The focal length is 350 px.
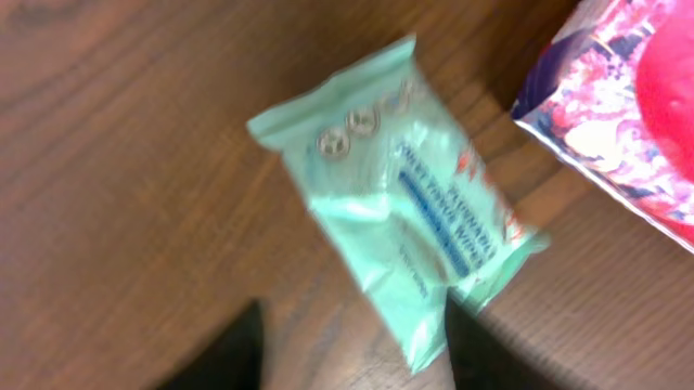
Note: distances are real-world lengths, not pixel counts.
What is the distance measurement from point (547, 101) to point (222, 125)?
15.2cm

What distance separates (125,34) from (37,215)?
11.9 cm

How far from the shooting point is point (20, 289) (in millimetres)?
211

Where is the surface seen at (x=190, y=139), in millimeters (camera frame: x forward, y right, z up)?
(193, -84, 30)

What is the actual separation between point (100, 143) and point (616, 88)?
0.802 ft

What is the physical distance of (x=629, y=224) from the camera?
0.165 m

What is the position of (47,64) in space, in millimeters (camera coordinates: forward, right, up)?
(203, -173, 75)

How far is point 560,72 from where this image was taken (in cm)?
11.9

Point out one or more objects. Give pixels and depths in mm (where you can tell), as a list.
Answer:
- mint-green packet [401, 218]
- red-and-purple printed pack [607, 99]: 114 mm

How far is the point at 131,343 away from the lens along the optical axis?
20.2 cm

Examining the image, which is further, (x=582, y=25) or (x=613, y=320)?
(x=613, y=320)

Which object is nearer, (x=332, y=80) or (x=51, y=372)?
(x=332, y=80)

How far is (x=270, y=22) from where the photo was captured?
0.184 metres

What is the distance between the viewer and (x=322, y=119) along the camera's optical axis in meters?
0.155

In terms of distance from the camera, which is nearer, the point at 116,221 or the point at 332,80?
the point at 332,80

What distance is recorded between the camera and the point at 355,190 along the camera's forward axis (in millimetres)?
137

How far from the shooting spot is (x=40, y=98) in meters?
0.204

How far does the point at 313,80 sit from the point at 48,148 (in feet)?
0.536
